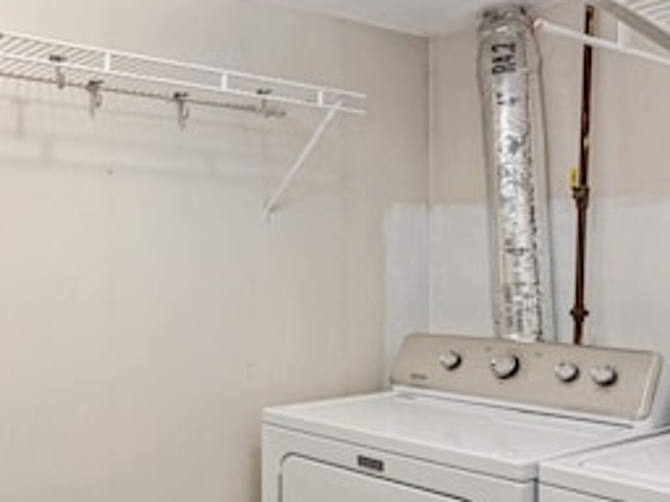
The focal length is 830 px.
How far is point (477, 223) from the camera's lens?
3145 mm

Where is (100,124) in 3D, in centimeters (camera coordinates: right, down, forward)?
(-66, -36, 225)

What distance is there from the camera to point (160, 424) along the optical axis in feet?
7.81

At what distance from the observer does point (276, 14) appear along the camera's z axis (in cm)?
273

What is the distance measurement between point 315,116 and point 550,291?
0.95m

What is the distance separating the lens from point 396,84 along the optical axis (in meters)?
3.13

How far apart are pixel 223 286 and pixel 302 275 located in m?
0.33

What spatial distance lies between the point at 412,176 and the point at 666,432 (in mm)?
1247

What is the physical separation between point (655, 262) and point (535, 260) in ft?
1.09

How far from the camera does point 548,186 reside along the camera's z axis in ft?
9.81

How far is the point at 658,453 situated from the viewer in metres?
2.12

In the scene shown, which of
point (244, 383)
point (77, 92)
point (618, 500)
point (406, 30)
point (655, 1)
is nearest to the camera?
point (655, 1)

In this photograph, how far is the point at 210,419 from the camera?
98.8 inches

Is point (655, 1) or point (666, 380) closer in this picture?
point (655, 1)

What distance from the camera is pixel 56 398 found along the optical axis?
214 cm

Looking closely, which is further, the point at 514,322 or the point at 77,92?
the point at 514,322

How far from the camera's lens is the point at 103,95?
2.25 m

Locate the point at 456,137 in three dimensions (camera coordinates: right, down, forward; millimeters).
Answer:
(418, -415, 3204)

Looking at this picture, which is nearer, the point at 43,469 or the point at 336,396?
the point at 43,469

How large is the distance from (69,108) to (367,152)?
118cm

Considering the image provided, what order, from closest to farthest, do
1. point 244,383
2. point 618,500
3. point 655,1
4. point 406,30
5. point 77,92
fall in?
point 655,1 → point 618,500 → point 77,92 → point 244,383 → point 406,30

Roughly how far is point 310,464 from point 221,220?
2.55ft

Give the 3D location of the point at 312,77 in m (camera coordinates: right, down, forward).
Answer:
(-0.09, -0.59, 2.85)
